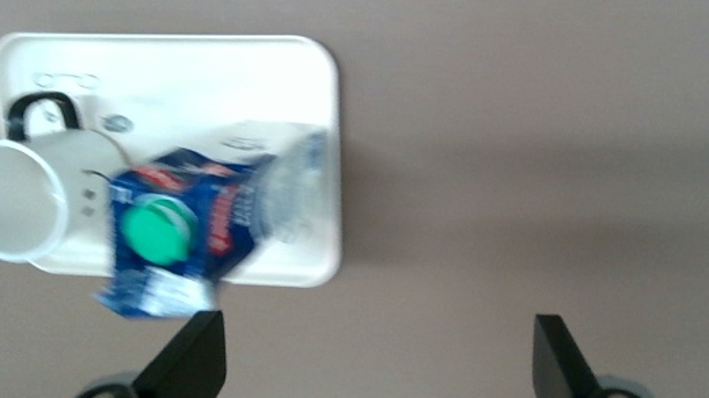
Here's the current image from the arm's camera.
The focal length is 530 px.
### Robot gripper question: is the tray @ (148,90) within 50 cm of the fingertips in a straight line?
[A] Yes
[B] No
A

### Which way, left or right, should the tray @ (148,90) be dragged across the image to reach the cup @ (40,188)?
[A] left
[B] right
A

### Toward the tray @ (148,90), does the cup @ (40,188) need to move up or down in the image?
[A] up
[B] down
A

